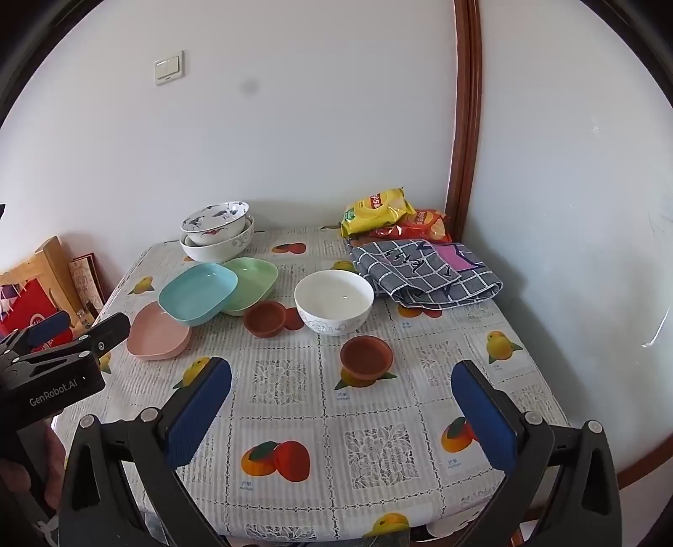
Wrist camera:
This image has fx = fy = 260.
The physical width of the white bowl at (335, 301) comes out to 11.8 centimeters.
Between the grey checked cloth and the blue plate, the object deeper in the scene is the grey checked cloth.
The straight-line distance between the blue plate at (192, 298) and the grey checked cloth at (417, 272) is 43.2 centimeters.
